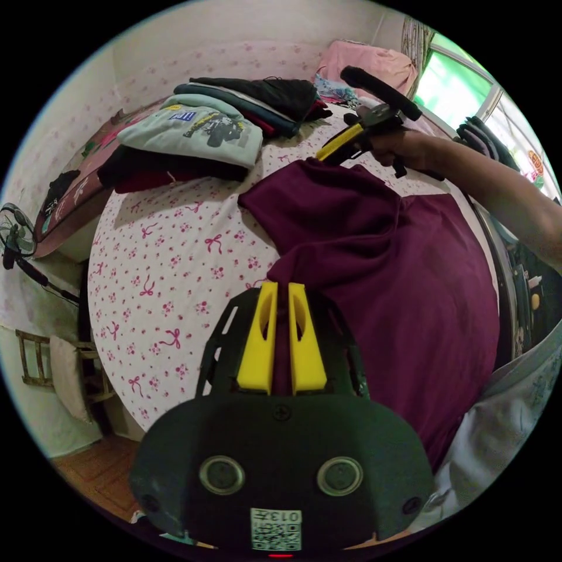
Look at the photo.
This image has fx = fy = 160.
> Which is closer to the camera if you compare the spot at x=219, y=198 and the spot at x=182, y=364?
The spot at x=182, y=364 is nearer.
> The spot at x=187, y=244 nearer to the lens than the spot at x=172, y=383? Return a boolean.
False
> Between the spot at x=153, y=378 and the spot at x=187, y=244, what's the distance?
Somewhere around 200mm.
> Verify: the spot at x=153, y=378 has smaller depth from the camera than the spot at x=241, y=211. Return a boolean.
True
> From the camera, how far is the spot at x=218, y=204?
It's 243mm away.
> what's the real distance the spot at x=241, y=211 to the spot at x=218, y=204
Estimated: 45mm.
> Q: distance between the spot at x=172, y=383 and the spot at x=182, y=364?
That's roughly 34mm.
